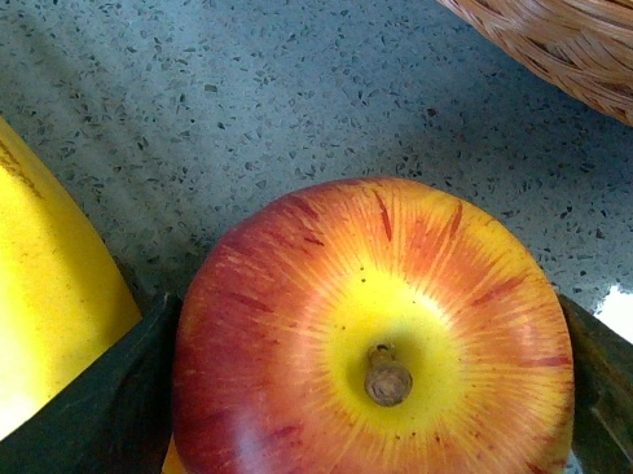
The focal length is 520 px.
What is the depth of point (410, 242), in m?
0.081
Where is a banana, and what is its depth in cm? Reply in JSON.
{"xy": [20, 297], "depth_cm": 10.1}
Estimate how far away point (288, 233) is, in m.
0.081
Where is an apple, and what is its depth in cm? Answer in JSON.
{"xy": [373, 345], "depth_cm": 7.7}
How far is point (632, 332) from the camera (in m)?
0.154
